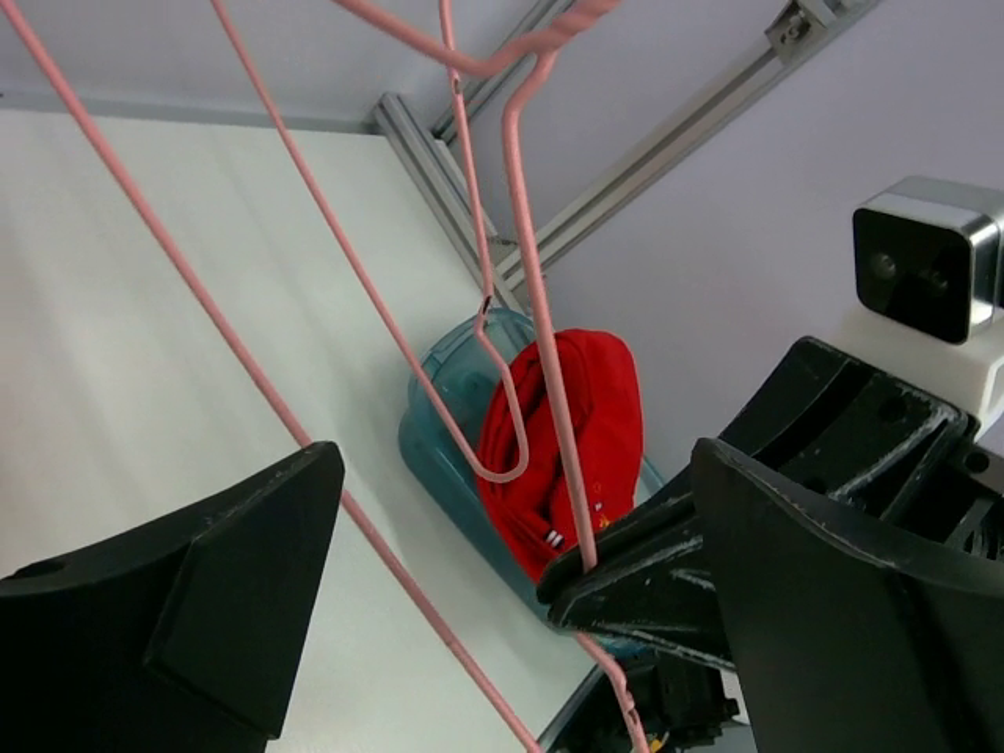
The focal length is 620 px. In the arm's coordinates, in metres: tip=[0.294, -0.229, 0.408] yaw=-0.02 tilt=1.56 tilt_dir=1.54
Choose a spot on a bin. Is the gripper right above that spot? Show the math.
Bin: at (443, 449)
Spot straight below the gripper: (131, 705)
Error right in the image ≈ 0.166 m
Error up in the image ≈ 0.223 m
Image right, in the arm's axes = (cos(yaw), sin(yaw)) = (cos(-0.02), sin(-0.02)) = (1.000, -0.020)
Image up, in the arm's axes = (-sin(yaw), cos(yaw)) = (0.020, 1.000)
Move = error right × image right + error up × image up = 0.166 × (1.000, -0.020) + 0.223 × (0.020, 1.000) = (0.170, 0.220) m
New position = tip + move = (0.294, -0.229) + (0.170, 0.220) = (0.464, -0.009) m
Length of the move = √(0.170² + 0.220²) = 0.278 m
Lined up (within 0.02 m)? 0.278 ≥ 0.02, so no
